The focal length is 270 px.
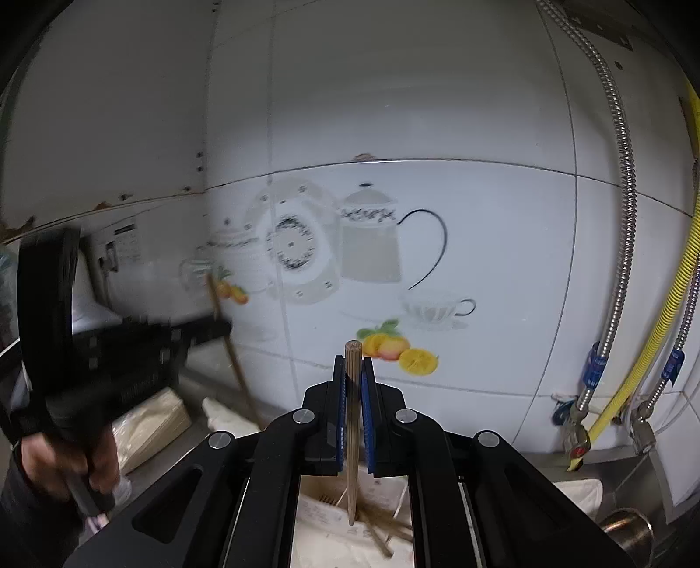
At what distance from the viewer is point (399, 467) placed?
65 millimetres

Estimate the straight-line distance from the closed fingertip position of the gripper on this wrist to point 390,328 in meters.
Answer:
0.172

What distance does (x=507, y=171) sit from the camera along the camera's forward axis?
0.195 meters

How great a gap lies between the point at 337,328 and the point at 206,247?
0.774 ft

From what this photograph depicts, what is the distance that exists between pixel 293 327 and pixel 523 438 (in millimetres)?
356

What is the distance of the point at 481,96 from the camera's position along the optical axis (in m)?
0.177

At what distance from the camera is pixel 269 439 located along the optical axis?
6.7 cm

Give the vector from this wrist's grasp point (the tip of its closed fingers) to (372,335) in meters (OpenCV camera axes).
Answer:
(0.025, 0.008, 0.178)

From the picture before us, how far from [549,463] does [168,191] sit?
641mm

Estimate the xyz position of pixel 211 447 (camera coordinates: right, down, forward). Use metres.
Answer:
(-0.039, 0.043, 0.060)

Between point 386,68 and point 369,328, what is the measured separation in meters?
0.289

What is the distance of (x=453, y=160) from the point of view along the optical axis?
212 mm

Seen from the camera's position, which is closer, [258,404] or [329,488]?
[329,488]

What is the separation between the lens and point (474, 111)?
0.186 m

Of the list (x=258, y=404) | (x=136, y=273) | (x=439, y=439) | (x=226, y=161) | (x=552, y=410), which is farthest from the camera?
(x=136, y=273)

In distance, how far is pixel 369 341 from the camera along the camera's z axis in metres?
0.312

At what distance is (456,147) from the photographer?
0.676 ft

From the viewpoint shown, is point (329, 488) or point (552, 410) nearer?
point (552, 410)

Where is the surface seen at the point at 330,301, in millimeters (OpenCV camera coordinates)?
(-21, 6, 313)

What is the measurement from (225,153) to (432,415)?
44.3cm

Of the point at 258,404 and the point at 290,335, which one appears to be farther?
the point at 258,404

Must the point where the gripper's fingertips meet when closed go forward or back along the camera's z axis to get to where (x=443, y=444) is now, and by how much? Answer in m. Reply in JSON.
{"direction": "back", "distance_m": 0.065}

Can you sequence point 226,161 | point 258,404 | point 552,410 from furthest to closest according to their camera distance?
point 258,404, point 226,161, point 552,410

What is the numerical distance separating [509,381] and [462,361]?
6.6 centimetres

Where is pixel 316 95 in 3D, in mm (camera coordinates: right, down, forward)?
(-35, -220, 233)

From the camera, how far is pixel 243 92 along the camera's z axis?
0.846 feet

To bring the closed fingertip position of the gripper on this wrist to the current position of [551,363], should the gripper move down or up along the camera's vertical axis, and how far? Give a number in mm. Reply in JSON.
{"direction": "down", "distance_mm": 38}
